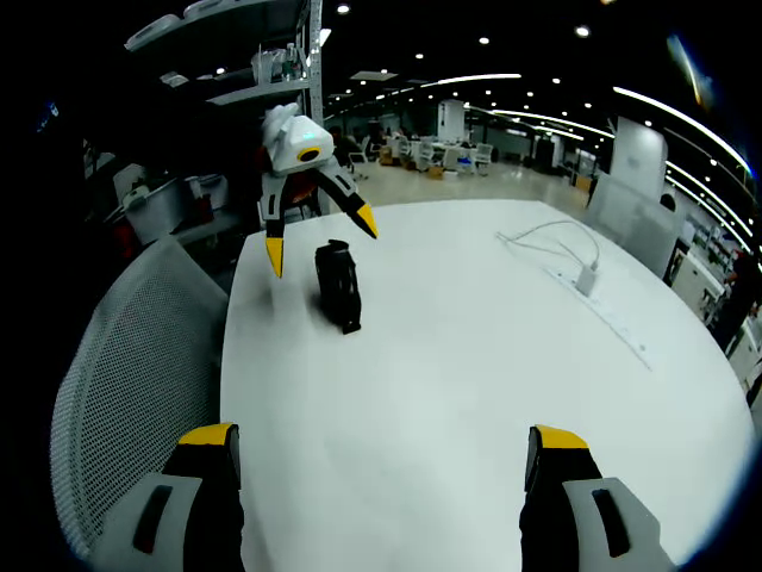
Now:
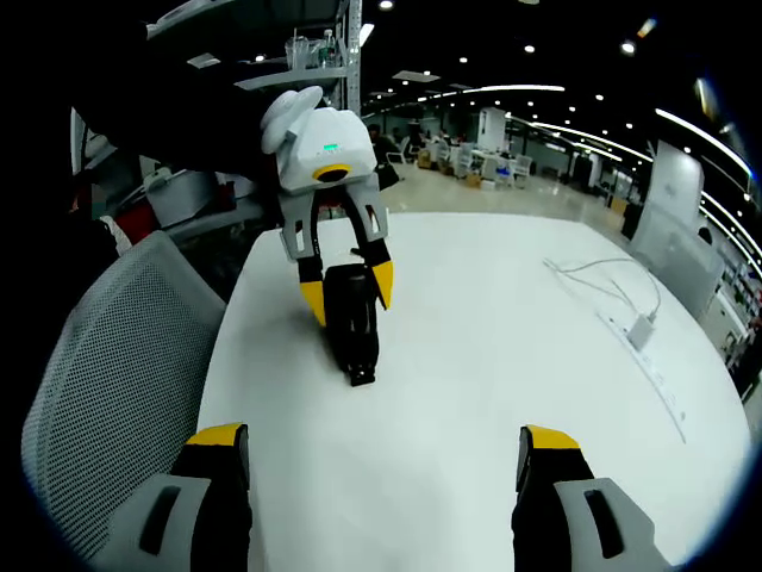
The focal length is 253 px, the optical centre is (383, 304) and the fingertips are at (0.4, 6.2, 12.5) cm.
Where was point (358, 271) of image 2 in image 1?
[339, 246]
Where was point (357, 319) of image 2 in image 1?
[344, 280]
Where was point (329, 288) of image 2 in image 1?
[320, 263]
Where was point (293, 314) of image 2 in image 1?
[289, 293]
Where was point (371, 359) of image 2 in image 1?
[357, 314]
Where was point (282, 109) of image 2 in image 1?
[277, 116]
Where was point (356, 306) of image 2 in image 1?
[341, 271]
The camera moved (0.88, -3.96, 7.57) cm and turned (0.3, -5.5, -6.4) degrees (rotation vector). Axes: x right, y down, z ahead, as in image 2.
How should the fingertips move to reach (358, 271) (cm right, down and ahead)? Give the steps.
Match in image 1: (339, 246)
Lens distortion: small
Corrected for the turn = (339, 246) rotated by (-0.3, 5.5, 6.4) degrees = (370, 245)
Shift in y = 245 - 271 = -26 px
Pixels from centre = 245 - 304 = -59 px
Depth = (focal length * move down - pixels from centre * move ahead) / shift = (253 * (-3.96) - (-59) * 7.57) / (-26) = (-1001.88 - (-446.63)) / (-26) = -555.25 / (-26) = 21.4 cm
Right of the camera = (x - centre x) * depth / focal length = (358 - 383) * 21.4 / 253 = -2.1 cm
Down from the camera = (y - centre y) * depth / focal length = (271 - 304) * 21.4 / 253 = -2.8 cm
Offset = (right, down, depth) - fingertips = (-2.1, -2.8, 21.4) - (0.4, 6.2, 12.5) = (-2.5, -9.0, 8.9) cm
Would closing now pinch that exact spot? no
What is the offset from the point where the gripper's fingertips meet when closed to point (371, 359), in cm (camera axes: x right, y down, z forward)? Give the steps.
Match in image 1: (357, 314)
Lens distortion: small
Corrected for the turn = (357, 314) rotated by (-0.3, 5.5, 6.4) degrees = (380, 314)
Shift in y = 314 - 359 = -45 px
Pixels from centre = 314 - 304 = 10 px
Depth = (focal length * move down - pixels from centre * move ahead) / shift = (253 * (-3.96) - 10 * 7.57) / (-45) = (-1001.88 - 75.7) / (-45) = -1077.58 / (-45) = 23.9 cm
Right of the camera = (x - centre x) * depth / focal length = (371 - 383) * 23.9 / 253 = -1.1 cm
Down from the camera = (y - centre y) * depth / focal length = (359 - 304) * 23.9 / 253 = 5.2 cm
Offset = (right, down, depth) - fingertips = (-1.1, 5.2, 23.9) - (0.4, 6.2, 12.5) = (-1.5, -1.0, 11.4) cm
Would closing now pinch that exact spot? no
